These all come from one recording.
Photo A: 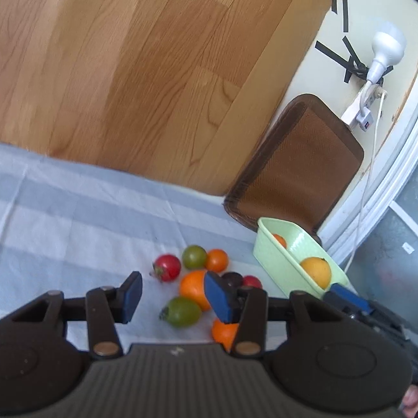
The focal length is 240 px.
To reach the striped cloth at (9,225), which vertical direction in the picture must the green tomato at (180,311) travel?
up
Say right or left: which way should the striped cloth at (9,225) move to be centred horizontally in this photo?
right
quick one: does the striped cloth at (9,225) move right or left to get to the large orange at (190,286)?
right
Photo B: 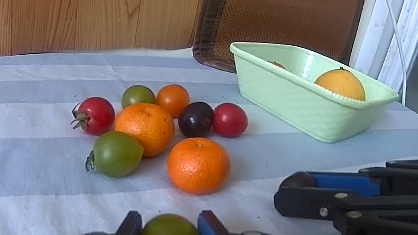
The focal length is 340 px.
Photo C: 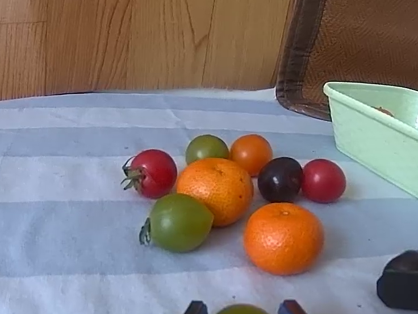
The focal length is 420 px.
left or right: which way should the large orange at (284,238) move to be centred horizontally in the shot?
left
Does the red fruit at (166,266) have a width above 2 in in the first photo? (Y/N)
N
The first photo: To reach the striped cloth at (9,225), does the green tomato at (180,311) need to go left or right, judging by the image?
left
